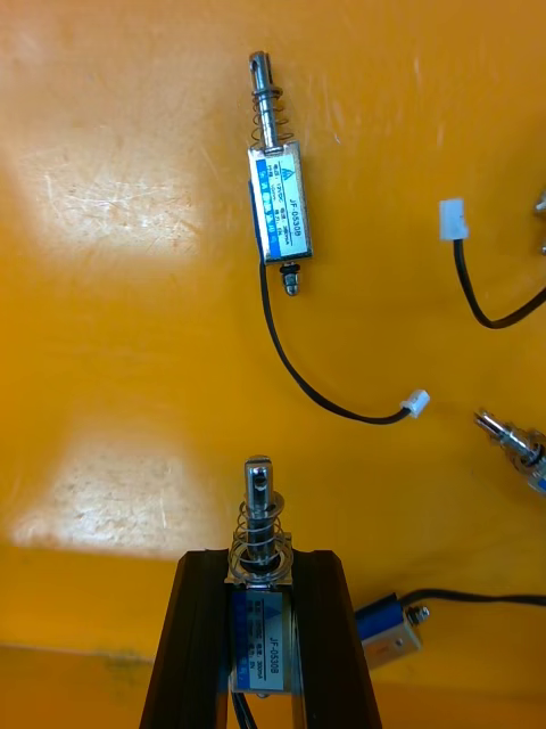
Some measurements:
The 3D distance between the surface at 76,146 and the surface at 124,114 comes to 1.7 centimetres.
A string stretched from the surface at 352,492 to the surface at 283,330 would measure 6.3 centimetres.
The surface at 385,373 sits 14.3 centimetres from the camera.
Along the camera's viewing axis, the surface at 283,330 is 14.0 centimetres out.
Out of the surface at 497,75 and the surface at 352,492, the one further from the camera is the surface at 352,492.
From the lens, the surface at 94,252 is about 13.5 centimetres away.
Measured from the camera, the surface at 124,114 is 12.4 centimetres away.
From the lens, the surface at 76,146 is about 12.6 centimetres away.
